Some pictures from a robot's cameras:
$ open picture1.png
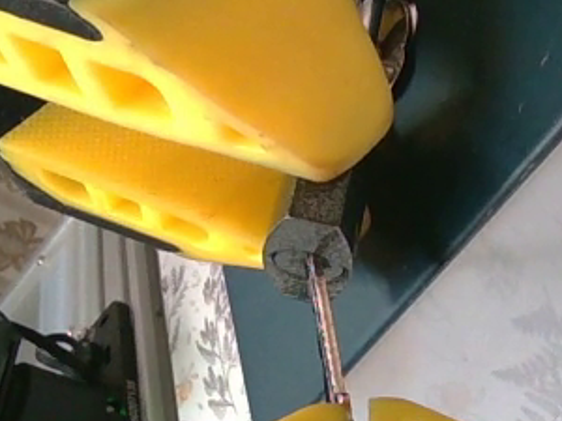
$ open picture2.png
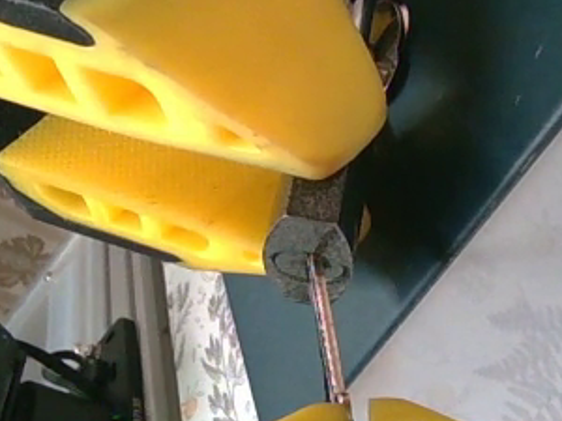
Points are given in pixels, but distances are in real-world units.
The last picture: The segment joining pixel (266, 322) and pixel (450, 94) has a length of 7 cm.
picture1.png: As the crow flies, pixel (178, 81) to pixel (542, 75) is 5 cm.
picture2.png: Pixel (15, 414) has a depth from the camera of 41 cm.
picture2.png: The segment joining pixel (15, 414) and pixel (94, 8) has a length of 37 cm.
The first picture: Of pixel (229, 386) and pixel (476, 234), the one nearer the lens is pixel (476, 234).
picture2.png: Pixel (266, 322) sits 16 cm from the camera.
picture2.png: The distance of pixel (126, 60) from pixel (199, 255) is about 6 cm.
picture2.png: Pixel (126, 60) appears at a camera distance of 9 cm.
